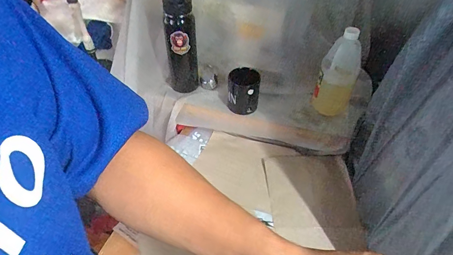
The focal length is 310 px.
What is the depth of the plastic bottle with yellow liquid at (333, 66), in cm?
74.1
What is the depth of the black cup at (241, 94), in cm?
79.2
